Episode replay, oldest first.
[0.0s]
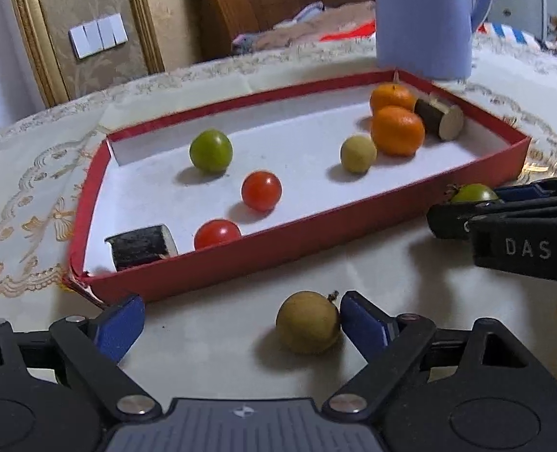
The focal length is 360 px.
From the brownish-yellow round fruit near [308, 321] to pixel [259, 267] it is 2.4 inches.
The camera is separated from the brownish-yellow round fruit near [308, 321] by 5.5 inches.
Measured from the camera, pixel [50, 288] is 7.8 inches away.
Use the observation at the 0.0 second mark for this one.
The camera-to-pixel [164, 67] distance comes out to 42.6 inches.
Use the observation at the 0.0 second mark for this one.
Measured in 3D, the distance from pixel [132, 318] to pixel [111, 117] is 15.5 inches.
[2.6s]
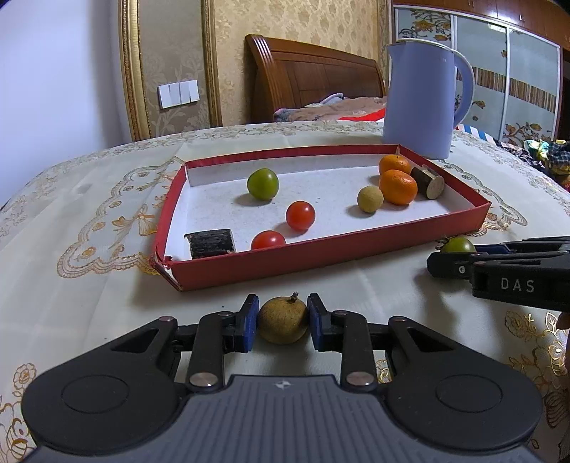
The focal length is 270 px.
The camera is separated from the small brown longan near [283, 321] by 5.2 inches.
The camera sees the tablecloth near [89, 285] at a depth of 7.2 inches.
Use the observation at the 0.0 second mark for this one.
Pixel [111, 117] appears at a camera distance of 16.9 inches.
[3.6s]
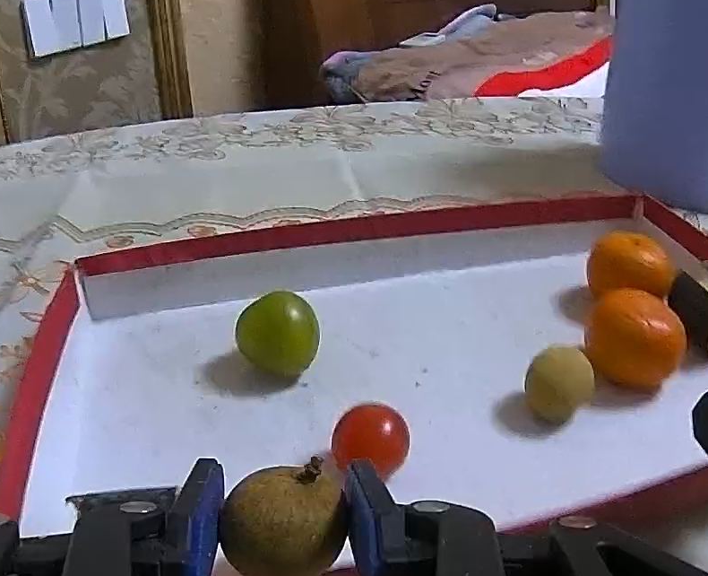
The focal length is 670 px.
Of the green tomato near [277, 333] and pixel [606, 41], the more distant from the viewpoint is pixel [606, 41].
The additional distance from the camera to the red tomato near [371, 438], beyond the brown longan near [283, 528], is 3.6 inches.
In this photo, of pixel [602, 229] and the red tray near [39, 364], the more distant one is pixel [602, 229].
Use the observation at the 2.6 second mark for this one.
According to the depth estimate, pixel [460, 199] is 10.6 inches from the camera.
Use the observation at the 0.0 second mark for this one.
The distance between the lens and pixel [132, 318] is 4.8 inches.
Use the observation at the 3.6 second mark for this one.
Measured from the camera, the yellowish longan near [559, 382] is 9.5 inches away.
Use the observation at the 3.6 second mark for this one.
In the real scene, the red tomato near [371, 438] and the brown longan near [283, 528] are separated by 3.7 inches, point to point.
